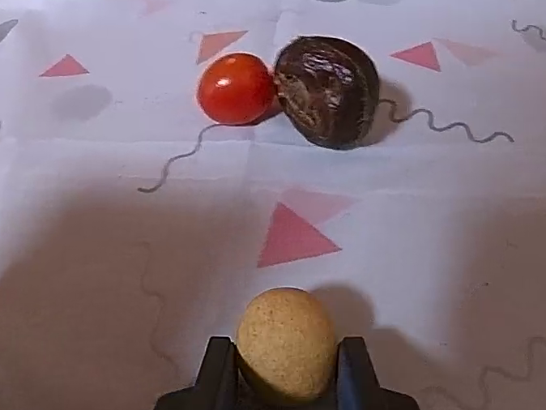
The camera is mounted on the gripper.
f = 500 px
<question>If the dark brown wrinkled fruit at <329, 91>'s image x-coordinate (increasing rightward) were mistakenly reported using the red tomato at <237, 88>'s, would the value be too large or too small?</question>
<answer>Too small.</answer>
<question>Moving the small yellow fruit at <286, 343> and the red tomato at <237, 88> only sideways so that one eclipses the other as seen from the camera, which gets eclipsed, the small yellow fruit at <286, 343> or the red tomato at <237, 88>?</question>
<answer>The red tomato.</answer>
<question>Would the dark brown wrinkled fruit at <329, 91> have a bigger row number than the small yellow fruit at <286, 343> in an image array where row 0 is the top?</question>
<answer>No.</answer>
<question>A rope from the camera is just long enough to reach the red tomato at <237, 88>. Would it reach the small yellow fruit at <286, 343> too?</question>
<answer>Yes.</answer>
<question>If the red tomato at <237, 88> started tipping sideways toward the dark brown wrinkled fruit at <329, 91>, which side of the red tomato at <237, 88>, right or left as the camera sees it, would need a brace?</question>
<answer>Right.</answer>
